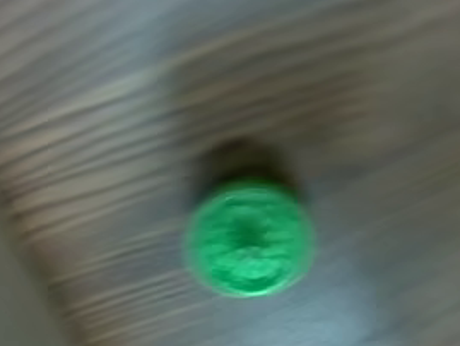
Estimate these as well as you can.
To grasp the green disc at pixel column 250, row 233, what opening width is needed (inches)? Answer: 2 inches
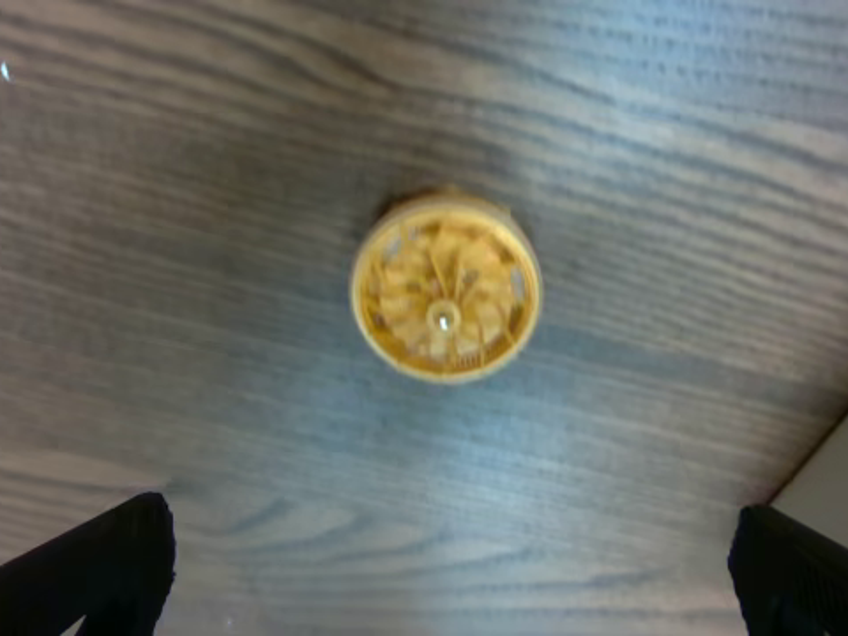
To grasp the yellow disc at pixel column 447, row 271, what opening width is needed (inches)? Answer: 2 inches
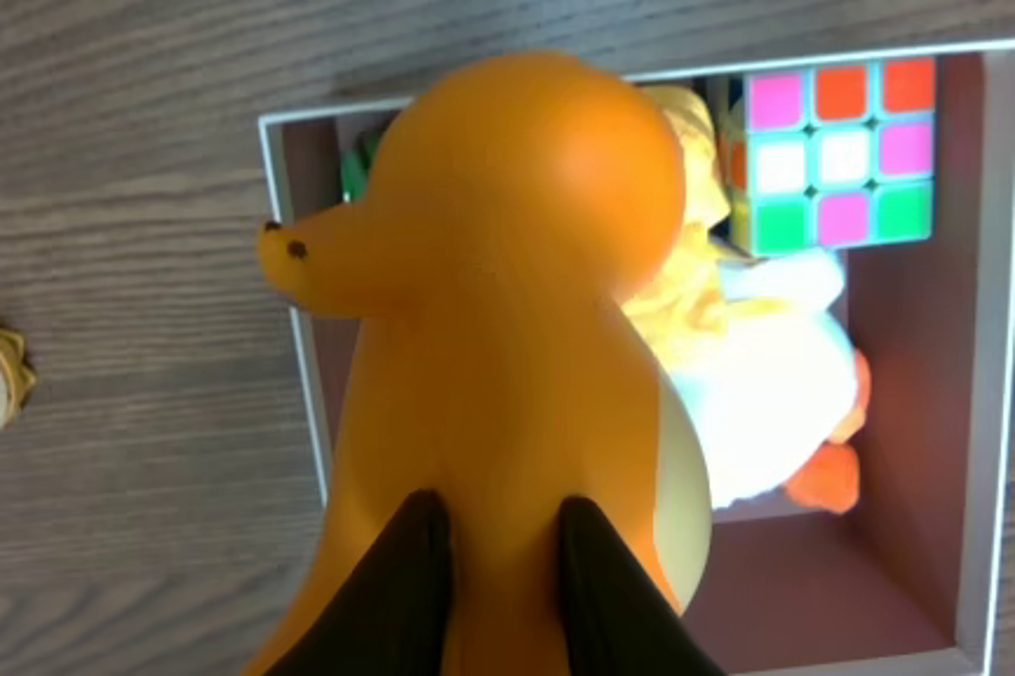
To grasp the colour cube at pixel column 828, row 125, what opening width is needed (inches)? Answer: 2 inches
